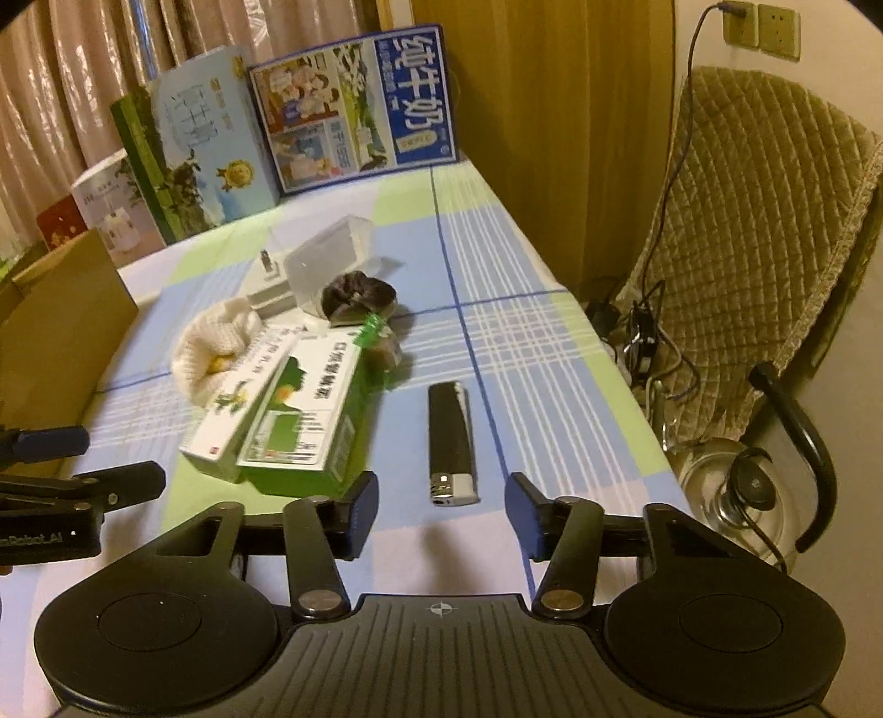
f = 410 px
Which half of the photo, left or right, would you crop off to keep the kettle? left
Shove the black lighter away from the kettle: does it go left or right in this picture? left
